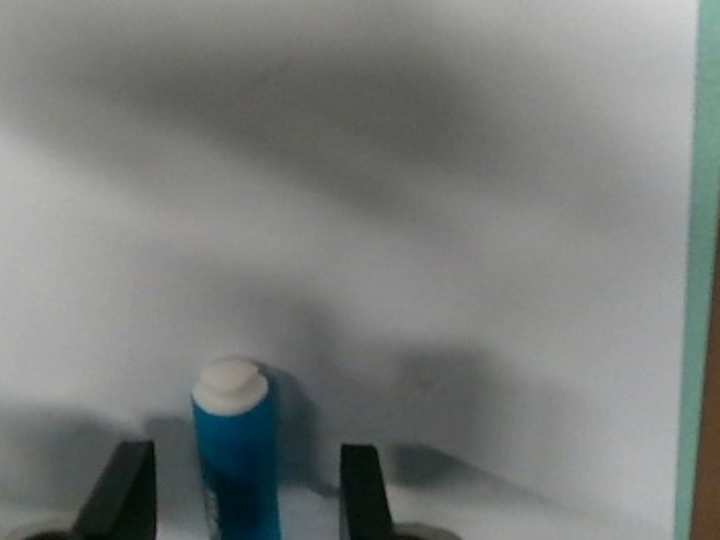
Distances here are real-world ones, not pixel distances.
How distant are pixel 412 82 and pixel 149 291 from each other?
0.068 m

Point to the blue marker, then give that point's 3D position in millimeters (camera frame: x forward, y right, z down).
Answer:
[242,526], at (165, -25, 53)

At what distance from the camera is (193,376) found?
0.167 m

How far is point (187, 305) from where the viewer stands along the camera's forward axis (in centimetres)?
16.1

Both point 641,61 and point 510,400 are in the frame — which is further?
point 510,400

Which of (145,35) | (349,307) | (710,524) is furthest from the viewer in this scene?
(710,524)

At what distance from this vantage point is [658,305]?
163mm

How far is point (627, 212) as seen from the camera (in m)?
0.156

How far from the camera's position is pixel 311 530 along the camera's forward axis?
0.182m

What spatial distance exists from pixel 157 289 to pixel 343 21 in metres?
0.065

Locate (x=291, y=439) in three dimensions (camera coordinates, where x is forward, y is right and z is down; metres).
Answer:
(0.173, -0.015, 0.036)

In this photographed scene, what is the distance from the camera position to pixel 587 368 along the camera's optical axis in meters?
0.168

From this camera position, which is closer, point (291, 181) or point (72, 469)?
point (291, 181)

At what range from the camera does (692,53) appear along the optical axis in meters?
0.145

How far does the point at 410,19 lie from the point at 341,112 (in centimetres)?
2.1

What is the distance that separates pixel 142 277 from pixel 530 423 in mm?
87

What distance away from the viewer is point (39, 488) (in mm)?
177

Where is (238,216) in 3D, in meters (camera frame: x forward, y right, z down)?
(0.154, -0.024, -0.011)
